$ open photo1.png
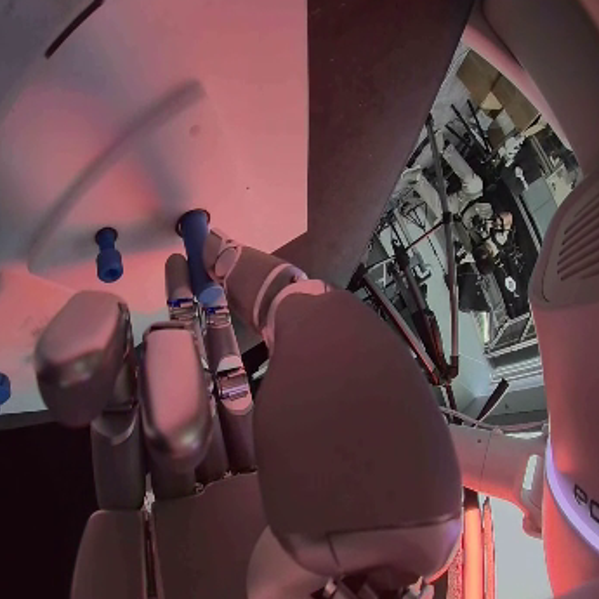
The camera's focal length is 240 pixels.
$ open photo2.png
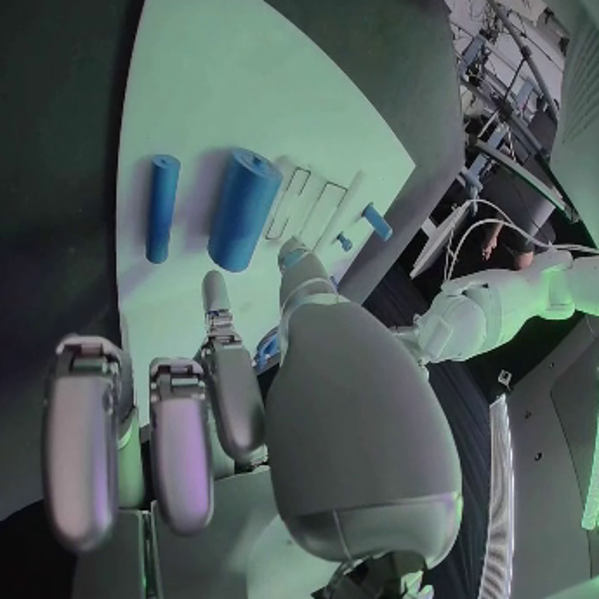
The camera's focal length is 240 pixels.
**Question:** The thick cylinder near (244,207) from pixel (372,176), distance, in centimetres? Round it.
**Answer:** 20 cm

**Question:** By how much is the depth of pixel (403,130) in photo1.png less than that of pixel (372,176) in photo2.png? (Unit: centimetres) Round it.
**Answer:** 8 cm

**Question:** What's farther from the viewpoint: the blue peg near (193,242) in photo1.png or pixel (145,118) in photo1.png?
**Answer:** the blue peg near (193,242) in photo1.png

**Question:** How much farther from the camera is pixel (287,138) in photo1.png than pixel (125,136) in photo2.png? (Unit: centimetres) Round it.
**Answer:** 5 cm

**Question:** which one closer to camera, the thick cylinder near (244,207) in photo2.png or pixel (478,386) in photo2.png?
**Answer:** the thick cylinder near (244,207) in photo2.png

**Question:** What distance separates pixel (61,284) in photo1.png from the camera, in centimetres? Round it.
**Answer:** 9 cm

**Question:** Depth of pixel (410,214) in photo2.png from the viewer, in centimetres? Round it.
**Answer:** 50 cm

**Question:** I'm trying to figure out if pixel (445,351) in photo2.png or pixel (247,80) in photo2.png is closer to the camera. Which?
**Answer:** pixel (247,80) in photo2.png

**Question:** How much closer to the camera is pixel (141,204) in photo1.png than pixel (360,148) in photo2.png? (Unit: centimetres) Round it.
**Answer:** 12 cm

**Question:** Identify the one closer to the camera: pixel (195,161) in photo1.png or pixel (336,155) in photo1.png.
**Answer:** pixel (195,161) in photo1.png

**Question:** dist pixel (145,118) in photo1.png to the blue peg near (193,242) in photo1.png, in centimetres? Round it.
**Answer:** 6 cm

